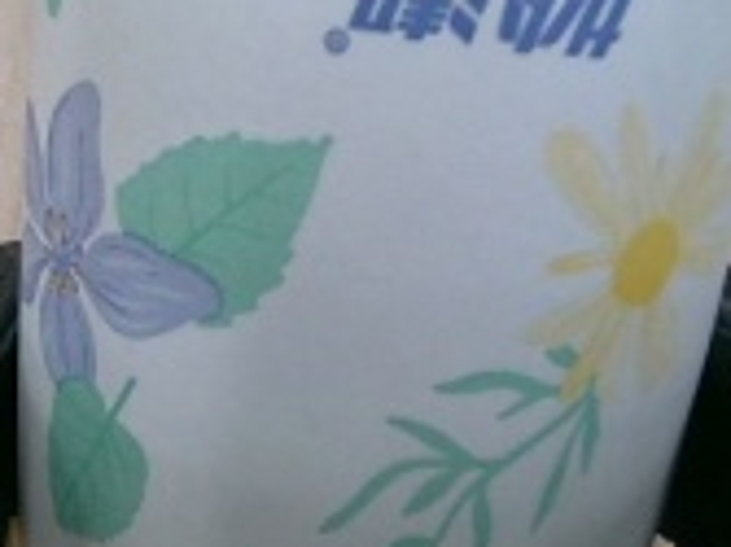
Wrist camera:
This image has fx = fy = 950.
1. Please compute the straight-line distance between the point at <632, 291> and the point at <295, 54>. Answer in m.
0.029 metres.
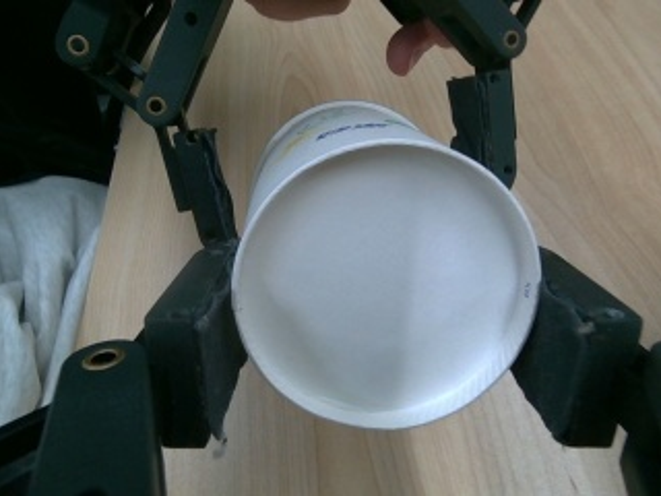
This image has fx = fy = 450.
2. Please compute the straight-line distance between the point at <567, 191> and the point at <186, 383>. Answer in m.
0.222 metres.
